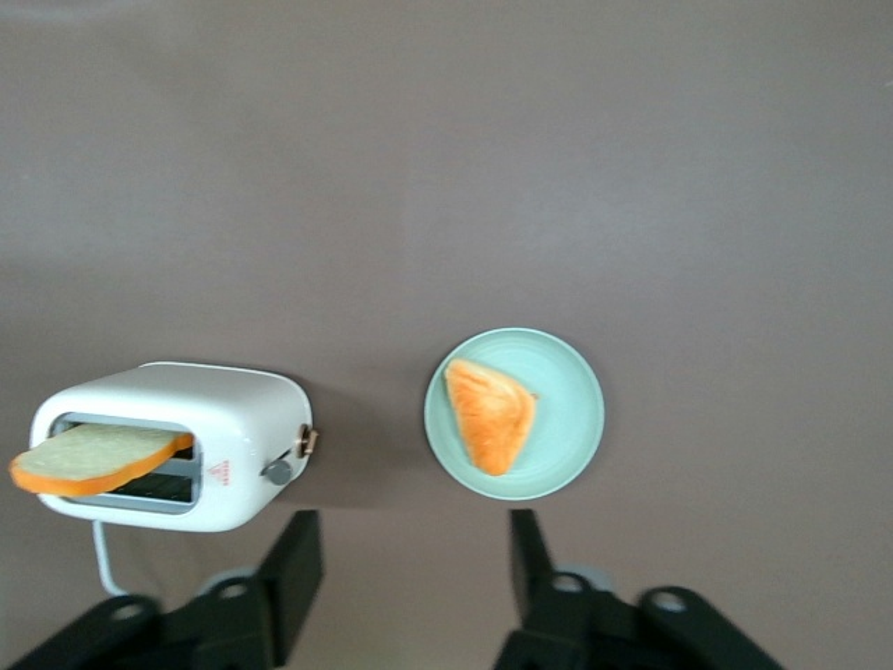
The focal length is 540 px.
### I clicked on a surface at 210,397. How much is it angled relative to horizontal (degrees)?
85

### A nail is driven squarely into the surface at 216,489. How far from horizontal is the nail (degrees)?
88

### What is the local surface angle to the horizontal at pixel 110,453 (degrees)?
82

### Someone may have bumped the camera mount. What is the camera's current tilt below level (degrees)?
83

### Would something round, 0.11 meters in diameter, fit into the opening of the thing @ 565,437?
Yes

